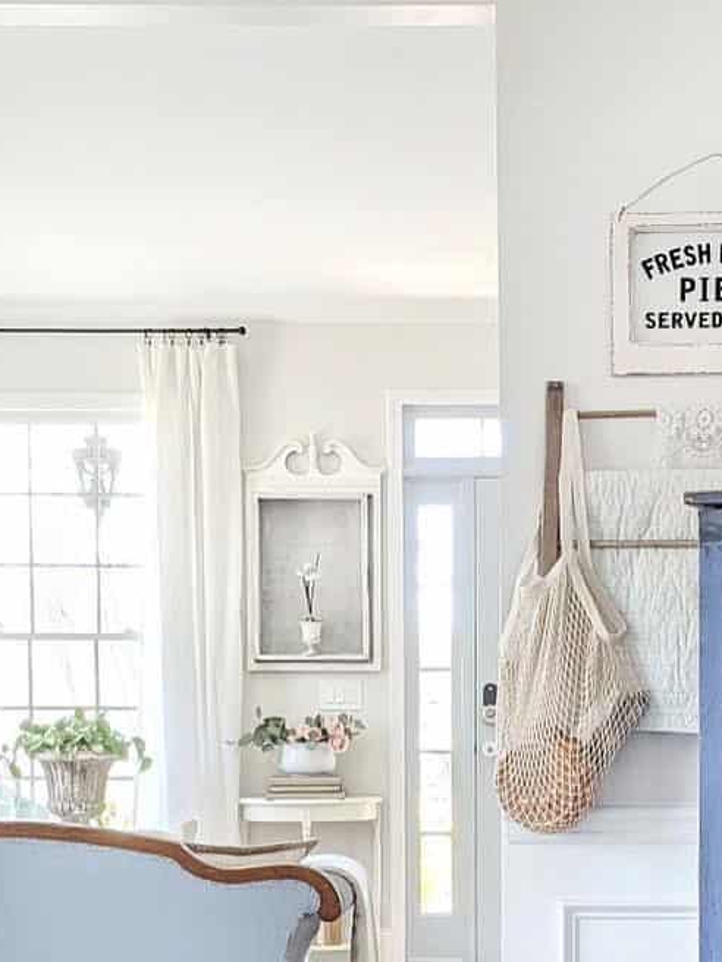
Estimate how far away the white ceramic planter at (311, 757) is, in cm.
810.9
